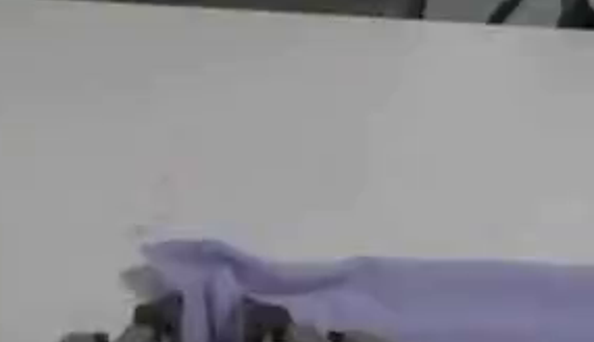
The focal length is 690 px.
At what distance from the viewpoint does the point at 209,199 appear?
11.66 inches

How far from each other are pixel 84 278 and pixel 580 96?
333 millimetres

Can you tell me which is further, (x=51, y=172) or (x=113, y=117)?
(x=113, y=117)

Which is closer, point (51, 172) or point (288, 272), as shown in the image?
point (288, 272)

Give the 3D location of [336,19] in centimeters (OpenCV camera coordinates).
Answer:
(2.7, -11.1, 51.3)

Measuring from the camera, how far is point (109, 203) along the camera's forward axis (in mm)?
281

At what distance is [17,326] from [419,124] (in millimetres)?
245

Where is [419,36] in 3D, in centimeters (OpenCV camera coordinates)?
(8.3, -9.5, 50.4)

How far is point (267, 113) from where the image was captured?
371mm

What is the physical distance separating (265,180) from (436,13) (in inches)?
38.21

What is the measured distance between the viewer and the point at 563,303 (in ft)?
0.90

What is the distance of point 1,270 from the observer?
235 millimetres

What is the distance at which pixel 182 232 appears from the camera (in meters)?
0.27

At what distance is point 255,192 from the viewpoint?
0.30 m

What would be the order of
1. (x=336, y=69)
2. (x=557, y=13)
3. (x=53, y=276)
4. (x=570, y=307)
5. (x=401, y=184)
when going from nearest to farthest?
(x=53, y=276) → (x=570, y=307) → (x=401, y=184) → (x=336, y=69) → (x=557, y=13)

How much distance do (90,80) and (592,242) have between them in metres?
0.26

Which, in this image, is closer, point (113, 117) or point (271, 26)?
point (113, 117)

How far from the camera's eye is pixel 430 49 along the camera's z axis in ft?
1.60

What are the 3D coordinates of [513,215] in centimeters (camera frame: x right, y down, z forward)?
(9.2, 1.9, 32.2)

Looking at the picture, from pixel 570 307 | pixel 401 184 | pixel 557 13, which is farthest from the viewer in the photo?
pixel 557 13

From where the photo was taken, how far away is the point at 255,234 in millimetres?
280

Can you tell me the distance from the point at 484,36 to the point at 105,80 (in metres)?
0.28

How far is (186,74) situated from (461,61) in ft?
0.61
